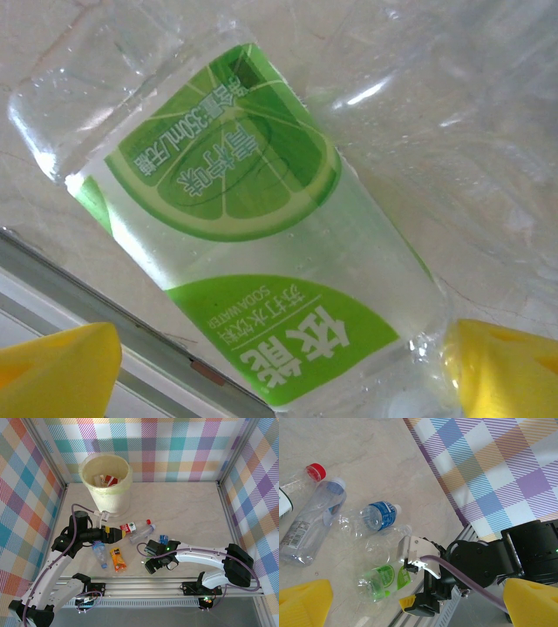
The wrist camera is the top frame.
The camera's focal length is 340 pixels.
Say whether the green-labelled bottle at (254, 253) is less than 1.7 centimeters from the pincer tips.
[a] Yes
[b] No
b
